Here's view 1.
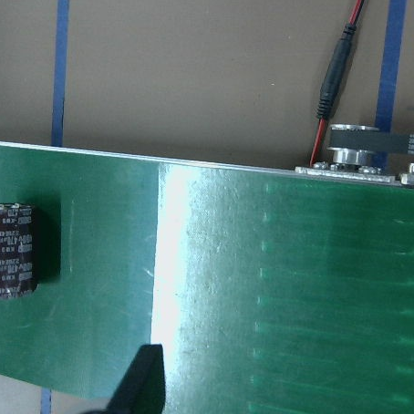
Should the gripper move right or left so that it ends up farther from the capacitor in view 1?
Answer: Right
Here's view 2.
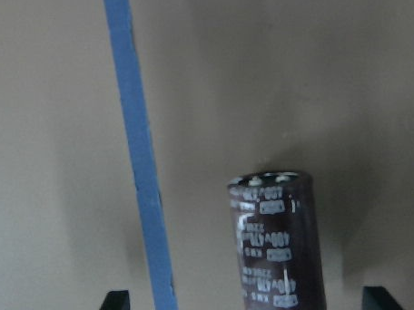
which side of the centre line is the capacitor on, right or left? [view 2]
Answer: Right
